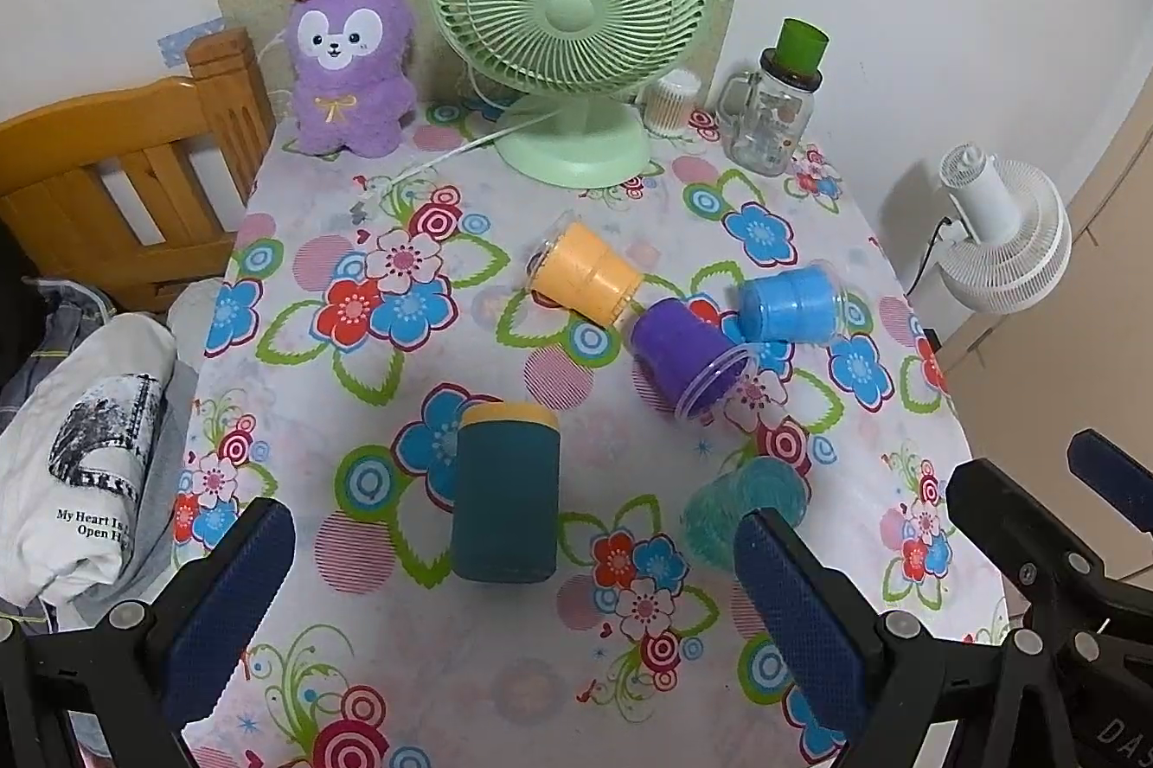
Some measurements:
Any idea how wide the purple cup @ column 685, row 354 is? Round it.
6 centimeters

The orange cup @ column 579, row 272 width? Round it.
8 centimeters

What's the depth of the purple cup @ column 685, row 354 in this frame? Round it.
36 centimeters

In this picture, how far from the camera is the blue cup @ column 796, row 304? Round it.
39 centimeters

